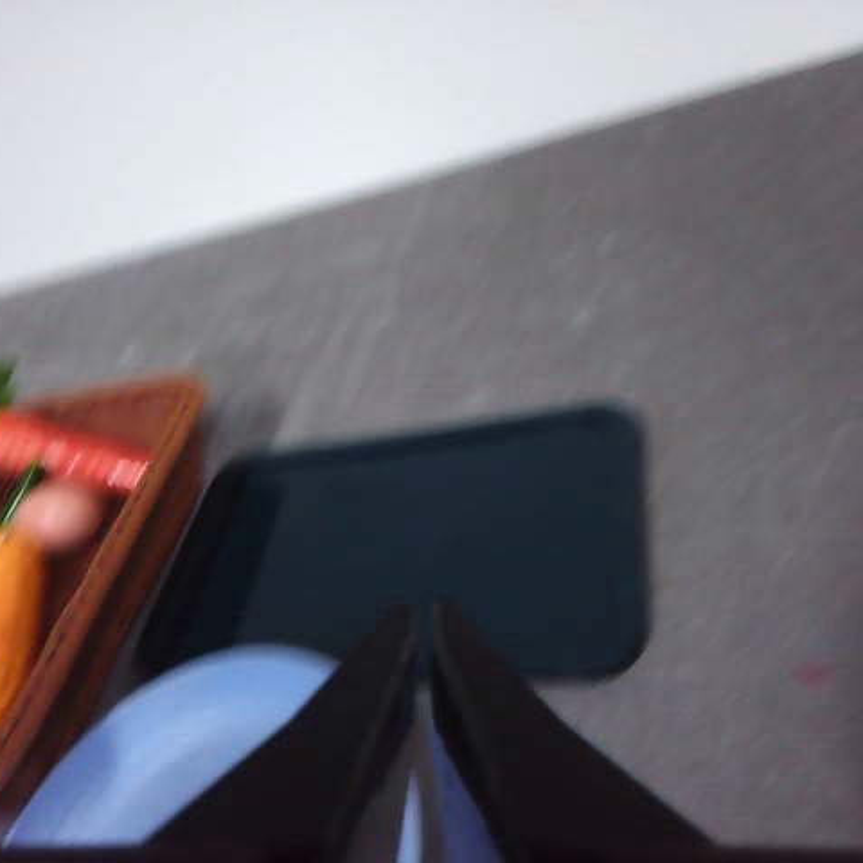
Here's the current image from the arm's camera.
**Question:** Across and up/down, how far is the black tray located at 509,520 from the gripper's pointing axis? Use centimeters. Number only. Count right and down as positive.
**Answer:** +4.5, +11.8

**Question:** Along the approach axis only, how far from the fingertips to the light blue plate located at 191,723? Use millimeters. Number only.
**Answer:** 208

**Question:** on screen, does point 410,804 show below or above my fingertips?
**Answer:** below

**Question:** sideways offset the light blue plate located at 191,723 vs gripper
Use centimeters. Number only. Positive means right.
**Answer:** -10.9

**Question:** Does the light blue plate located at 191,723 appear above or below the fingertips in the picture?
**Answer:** below

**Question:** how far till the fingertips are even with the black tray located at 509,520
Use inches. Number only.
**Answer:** 10.2

